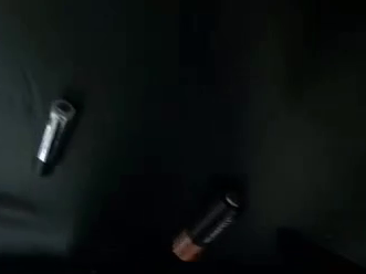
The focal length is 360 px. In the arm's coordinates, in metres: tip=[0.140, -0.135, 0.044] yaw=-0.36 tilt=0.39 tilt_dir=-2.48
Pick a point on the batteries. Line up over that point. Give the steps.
Batteries: pixel (54, 135)
Going straight down, the gripper lands at: (233, 145)
Offset right in the picture ≈ -0.083 m
Offset up in the picture ≈ -0.004 m
Picture right, in the arm's axes = (cos(yaw), sin(yaw)) = (cos(-0.36), sin(-0.36)) = (0.936, -0.352)
Picture up, in the arm's axes = (-sin(yaw), cos(yaw)) = (0.352, 0.936)
Move = offset right * picture right + offset up * picture up = -0.083 * (0.936, -0.352) + (-0.004) * (0.352, 0.936) = (-0.079, 0.025) m
Goal = tip + move = (0.140, -0.135) + (-0.079, 0.025) = (0.061, -0.110) m
Distance to move = sqrt((-0.079)^2 + 0.025^2) = 0.083 m
Lined up already (within 0.02 m)? 0.083 >= 0.02, so no
